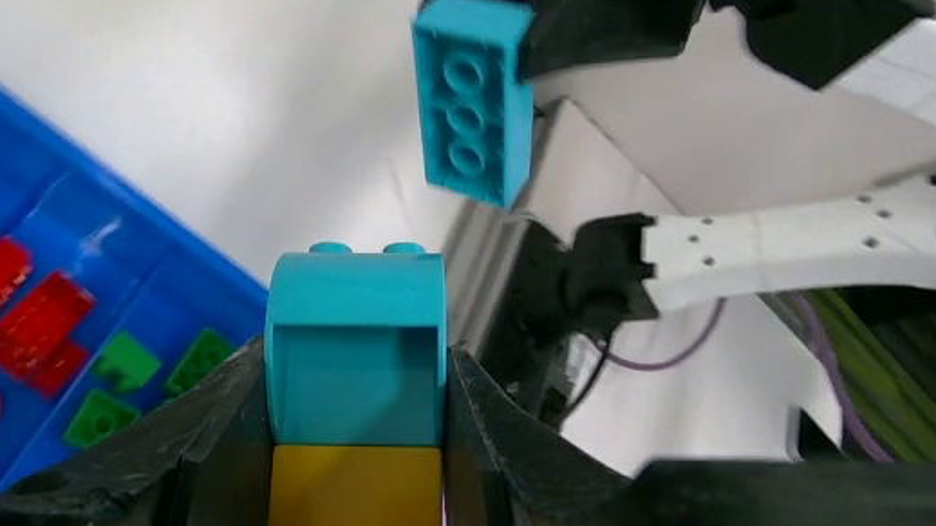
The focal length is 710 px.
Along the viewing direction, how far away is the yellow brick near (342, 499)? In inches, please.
5.0
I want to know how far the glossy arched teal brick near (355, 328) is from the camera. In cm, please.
12.9
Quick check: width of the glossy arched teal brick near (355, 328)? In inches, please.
1.3
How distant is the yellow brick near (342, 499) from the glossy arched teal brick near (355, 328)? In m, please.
0.031
